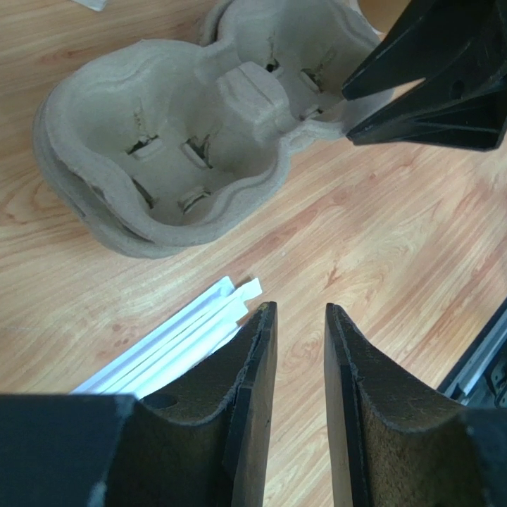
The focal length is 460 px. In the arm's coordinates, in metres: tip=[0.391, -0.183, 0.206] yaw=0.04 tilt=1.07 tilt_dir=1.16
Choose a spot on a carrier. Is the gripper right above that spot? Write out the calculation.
Carrier: at (163, 158)
Where the gripper would land: (119, 292)
Error right in the image: about 0.008 m
Error up in the image: about 0.080 m
Image right, in the arm's axes = (cos(yaw), sin(yaw)) = (cos(0.04), sin(0.04)) = (0.999, 0.040)
Image up, in the arm's axes = (-sin(yaw), cos(yaw)) = (-0.040, 0.999)
Move = error right * image right + error up * image up = 0.008 * (0.999, 0.040) + 0.080 * (-0.040, 0.999) = (0.005, 0.080) m
New position = tip + move = (0.391, -0.183) + (0.005, 0.080) = (0.396, -0.103) m
Distance to move = sqrt(0.005^2 + 0.080^2) = 0.080 m
Lined up (within 0.02 m)? 0.080 >= 0.02, so no
